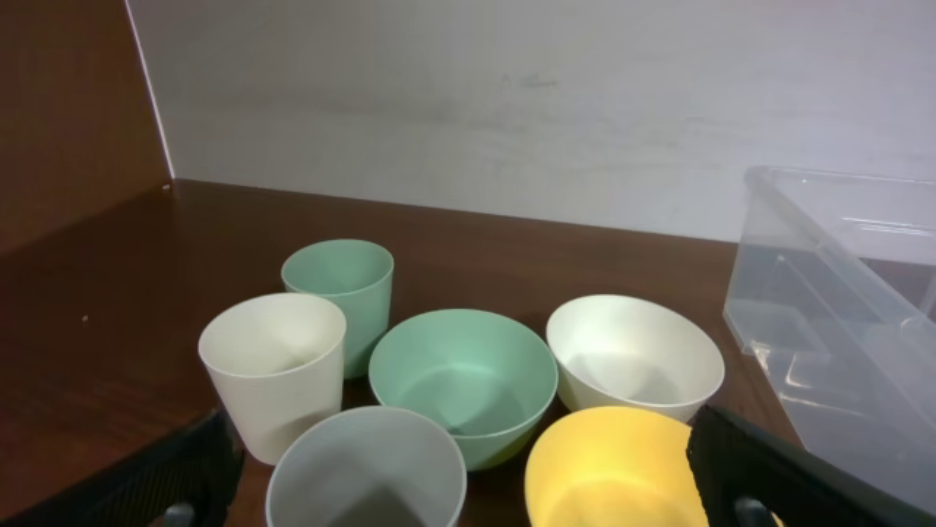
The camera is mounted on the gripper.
In the left-right direction, the container at (841, 294) is displaced from the claw by 21.5 cm to the right.
The sideways and vertical offset from the gripper's axis to the grey cup at (367, 472) is 4.8 cm to the left and 11.7 cm down.
The approach depth from the fingertips to the grey cup at (367, 472) is about 8.9 cm.
To be level with the container at (841, 294), the gripper must still advance 16.6 cm.
